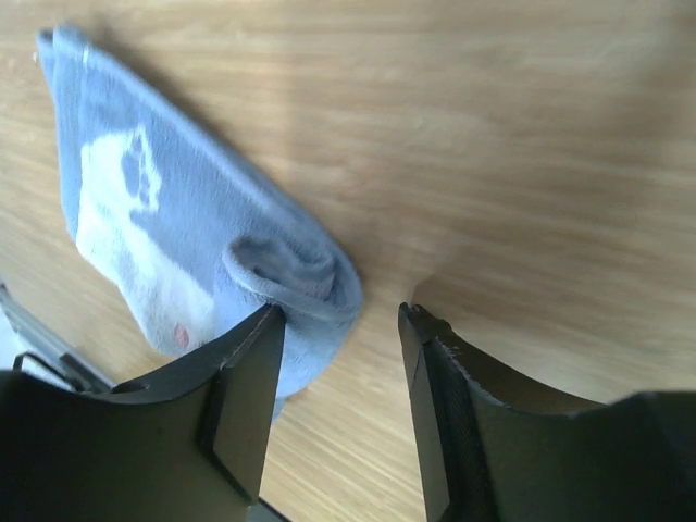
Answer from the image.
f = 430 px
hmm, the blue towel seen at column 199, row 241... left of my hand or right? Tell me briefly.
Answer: For the blue towel seen at column 199, row 241, it's left.
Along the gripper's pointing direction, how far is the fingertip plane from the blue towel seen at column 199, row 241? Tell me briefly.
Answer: Around 0.050m forward.
